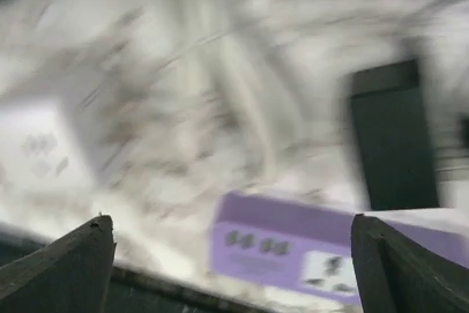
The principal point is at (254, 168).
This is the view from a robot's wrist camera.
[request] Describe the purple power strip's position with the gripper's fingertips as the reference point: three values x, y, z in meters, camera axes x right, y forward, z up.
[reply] (0.015, 0.125, -0.024)
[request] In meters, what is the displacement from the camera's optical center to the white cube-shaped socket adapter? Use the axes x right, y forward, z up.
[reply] (-0.102, 0.224, 0.019)
